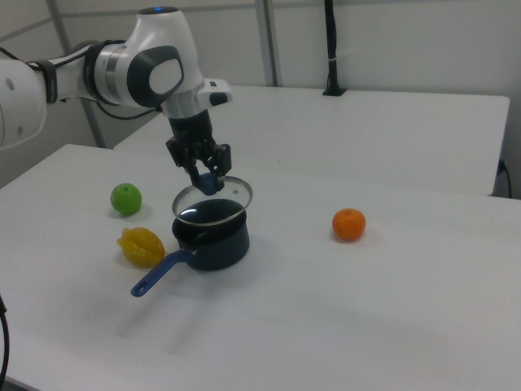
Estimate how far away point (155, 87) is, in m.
0.766
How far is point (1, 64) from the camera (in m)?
0.583
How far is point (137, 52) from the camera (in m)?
0.751
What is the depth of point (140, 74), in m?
0.746
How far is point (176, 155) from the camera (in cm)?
99.0
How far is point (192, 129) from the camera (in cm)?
89.7
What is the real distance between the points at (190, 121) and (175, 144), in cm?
10.9
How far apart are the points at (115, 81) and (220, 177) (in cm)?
29.4
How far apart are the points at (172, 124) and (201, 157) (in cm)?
8.7
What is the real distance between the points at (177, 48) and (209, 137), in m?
0.182
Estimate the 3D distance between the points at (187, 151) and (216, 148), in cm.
6.2
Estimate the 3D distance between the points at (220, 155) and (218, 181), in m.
0.072
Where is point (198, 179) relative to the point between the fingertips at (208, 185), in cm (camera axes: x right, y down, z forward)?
-2.3, -1.2, 1.3
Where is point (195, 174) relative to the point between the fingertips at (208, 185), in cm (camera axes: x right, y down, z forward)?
-2.7, -2.2, 0.3
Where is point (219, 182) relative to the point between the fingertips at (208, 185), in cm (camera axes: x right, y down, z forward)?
2.5, -0.4, -3.4
